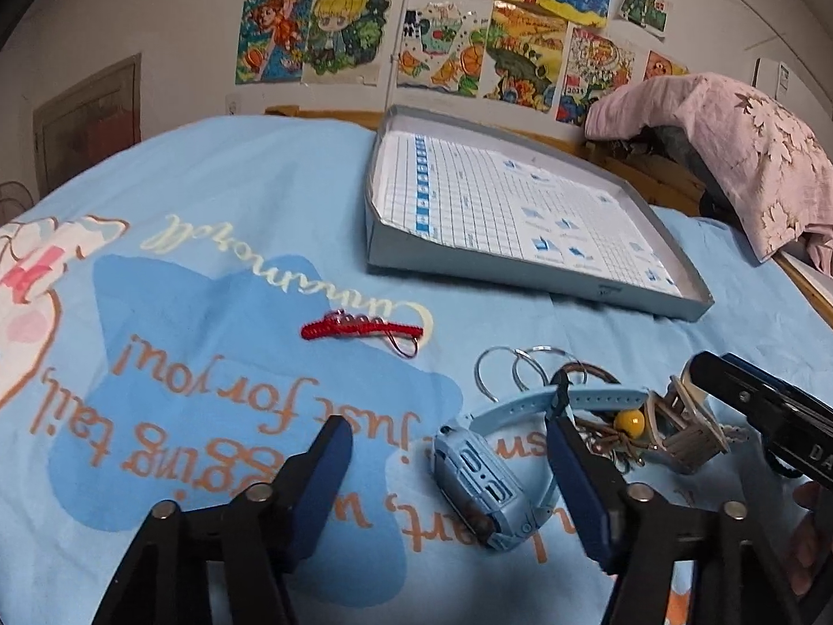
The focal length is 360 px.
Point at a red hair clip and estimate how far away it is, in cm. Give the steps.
Position in the image: (338, 321)
Endpoints: (310, 322), (417, 341)
Size in pixels = sqrt((417 - 310)^2 + (341 - 322)^2) = 109 px
Actual size ≈ 6.1 cm
Distance from the camera = focal length * actual size / size in pixels = 360 * 6.1 / 109 = 20.1 cm
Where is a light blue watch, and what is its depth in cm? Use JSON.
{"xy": [485, 493], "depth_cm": 10.7}
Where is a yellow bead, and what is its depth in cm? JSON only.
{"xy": [629, 422], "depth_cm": 16.5}
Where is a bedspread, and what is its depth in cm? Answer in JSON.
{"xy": [155, 292], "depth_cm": 13.1}
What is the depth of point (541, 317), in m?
0.248
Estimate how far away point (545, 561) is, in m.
0.114
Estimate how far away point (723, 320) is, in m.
0.305
